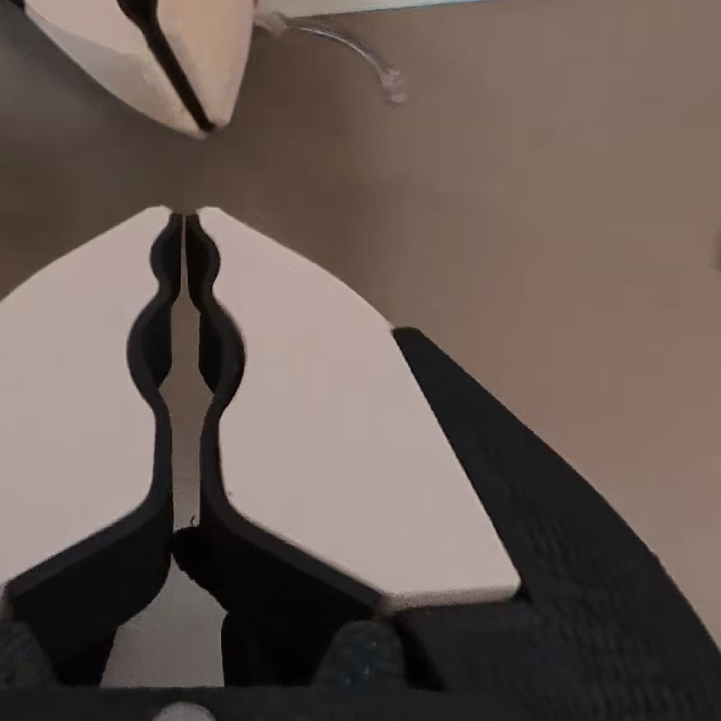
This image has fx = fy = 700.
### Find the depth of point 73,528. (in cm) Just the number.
6.7

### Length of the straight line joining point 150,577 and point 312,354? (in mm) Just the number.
34

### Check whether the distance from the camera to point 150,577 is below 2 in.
no

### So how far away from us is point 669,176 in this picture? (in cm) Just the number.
24.0

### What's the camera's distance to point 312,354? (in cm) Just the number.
9.3

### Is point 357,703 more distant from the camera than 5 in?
no

